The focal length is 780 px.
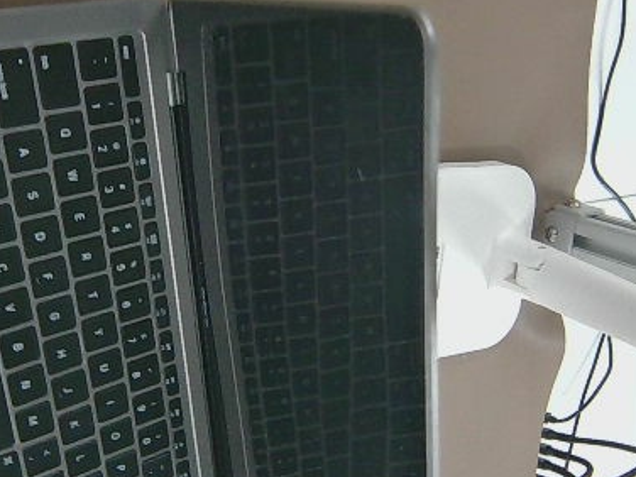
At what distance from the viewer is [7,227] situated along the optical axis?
333 mm

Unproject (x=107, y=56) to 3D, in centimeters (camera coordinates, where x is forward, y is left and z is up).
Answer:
(33.9, 9.3, 8.0)

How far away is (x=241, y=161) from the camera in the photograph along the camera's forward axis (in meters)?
0.326

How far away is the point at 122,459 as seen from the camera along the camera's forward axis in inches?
15.62

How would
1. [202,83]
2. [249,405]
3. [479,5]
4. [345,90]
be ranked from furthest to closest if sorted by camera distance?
1. [479,5]
2. [249,405]
3. [202,83]
4. [345,90]

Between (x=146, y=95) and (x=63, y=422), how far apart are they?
16.1 centimetres

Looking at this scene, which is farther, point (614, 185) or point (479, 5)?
point (614, 185)

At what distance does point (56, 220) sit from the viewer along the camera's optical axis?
0.344 meters

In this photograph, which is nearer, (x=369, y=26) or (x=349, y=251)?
(x=369, y=26)

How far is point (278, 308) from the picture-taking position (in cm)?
32.8

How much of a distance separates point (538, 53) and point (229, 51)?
253 millimetres

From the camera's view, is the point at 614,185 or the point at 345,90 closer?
the point at 345,90

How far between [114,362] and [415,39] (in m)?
0.241

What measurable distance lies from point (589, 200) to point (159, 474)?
1.594ft

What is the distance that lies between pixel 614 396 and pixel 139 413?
58.3cm

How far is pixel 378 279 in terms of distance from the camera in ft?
0.843

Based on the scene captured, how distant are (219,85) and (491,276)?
233 mm

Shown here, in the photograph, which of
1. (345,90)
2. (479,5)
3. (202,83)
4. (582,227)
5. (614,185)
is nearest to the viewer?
(345,90)

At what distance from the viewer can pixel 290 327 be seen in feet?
1.057

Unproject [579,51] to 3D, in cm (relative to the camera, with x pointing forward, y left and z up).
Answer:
(51.2, -16.7, 12.0)

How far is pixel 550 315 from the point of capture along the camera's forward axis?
55.9 cm

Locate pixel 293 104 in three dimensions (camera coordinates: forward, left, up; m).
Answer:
(0.274, 0.009, 0.047)

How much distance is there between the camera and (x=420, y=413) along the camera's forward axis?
25.7 cm
